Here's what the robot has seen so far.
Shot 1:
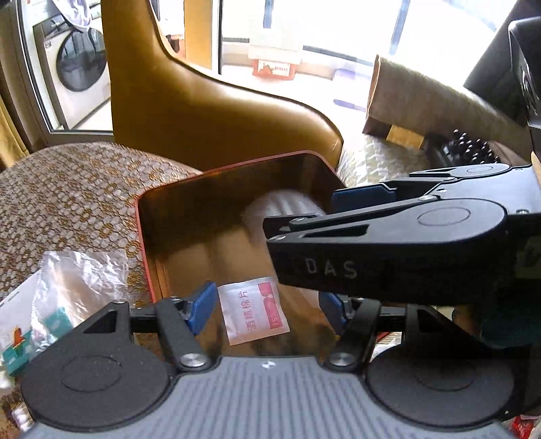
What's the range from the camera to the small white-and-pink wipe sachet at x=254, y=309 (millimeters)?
184 millimetres
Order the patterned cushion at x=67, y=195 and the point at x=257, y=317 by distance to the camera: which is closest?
the point at x=257, y=317
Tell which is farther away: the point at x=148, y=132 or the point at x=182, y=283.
the point at x=148, y=132
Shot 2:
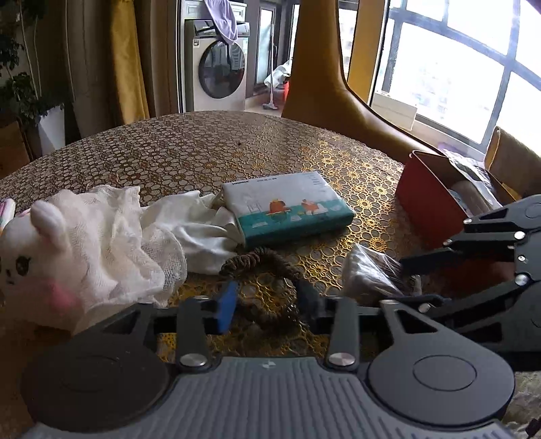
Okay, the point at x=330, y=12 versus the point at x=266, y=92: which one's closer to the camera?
the point at x=330, y=12
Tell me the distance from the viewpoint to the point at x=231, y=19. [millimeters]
1341 millimetres
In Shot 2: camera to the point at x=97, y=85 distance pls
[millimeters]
1078 millimetres
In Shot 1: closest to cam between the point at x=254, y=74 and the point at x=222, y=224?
the point at x=222, y=224
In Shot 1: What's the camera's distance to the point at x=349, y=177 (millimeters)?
440 millimetres
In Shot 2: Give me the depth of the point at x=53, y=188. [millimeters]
278 millimetres
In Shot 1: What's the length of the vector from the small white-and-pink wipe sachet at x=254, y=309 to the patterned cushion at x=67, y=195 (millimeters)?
293 millimetres
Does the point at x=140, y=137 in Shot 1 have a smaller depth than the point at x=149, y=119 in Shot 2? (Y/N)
N
